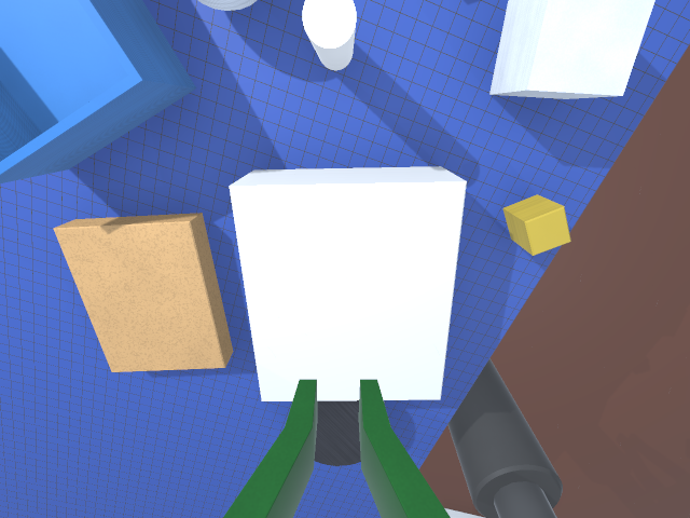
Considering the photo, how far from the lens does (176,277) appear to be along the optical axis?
247 millimetres

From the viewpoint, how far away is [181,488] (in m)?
0.374

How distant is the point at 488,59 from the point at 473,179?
0.073 metres

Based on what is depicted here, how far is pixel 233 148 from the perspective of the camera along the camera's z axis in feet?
0.767

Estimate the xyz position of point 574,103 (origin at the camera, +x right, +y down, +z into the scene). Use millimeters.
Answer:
(148, -101, 222)

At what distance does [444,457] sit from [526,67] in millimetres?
1652

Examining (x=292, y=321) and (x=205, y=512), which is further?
(x=205, y=512)

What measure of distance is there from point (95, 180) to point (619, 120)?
359 mm

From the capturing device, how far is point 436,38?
208 mm

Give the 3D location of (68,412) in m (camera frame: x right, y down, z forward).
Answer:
(-0.267, 0.148, 0.331)

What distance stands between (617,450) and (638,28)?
1891mm

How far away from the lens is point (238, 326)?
0.953 ft

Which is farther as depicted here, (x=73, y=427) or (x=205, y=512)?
(x=205, y=512)

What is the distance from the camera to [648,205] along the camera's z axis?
1.042m

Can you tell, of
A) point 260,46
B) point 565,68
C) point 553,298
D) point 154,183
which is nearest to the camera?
point 565,68

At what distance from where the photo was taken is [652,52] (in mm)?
210

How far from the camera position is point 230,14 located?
0.204 m
